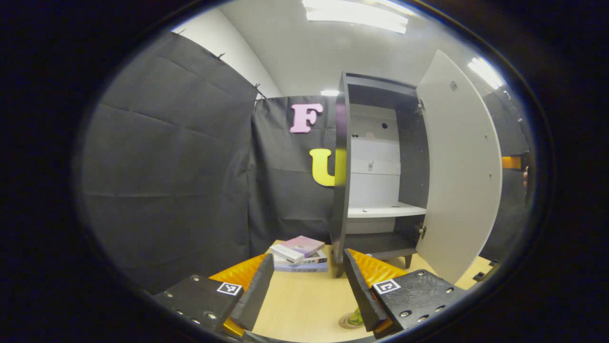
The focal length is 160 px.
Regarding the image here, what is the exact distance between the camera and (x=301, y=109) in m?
1.292

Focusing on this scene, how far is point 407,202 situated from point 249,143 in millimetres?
1217

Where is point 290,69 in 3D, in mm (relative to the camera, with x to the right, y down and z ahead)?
(-249, -2165, 2150)

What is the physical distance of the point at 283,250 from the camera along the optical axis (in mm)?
594

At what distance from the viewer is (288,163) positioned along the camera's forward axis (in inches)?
45.70

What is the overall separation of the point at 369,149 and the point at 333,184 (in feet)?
1.374

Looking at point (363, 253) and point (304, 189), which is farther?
point (304, 189)

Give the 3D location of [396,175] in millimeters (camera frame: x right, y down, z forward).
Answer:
(528, 15, 748)

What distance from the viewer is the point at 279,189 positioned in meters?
1.101

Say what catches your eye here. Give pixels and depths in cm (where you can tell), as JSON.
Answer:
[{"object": "round coaster", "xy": [346, 324]}, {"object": "table", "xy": [304, 300]}, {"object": "dark cabinet", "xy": [376, 171], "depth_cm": 76.1}, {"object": "white shelf", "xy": [385, 210]}]

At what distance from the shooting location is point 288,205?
107.6 centimetres

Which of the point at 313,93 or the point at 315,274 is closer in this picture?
the point at 315,274

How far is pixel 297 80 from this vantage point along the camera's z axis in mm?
2530

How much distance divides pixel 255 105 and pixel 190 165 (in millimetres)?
973

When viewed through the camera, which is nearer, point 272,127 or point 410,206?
point 410,206

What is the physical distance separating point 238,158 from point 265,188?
33.1cm

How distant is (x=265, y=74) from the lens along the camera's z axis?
2.103 meters

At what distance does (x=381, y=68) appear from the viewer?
68.26 inches
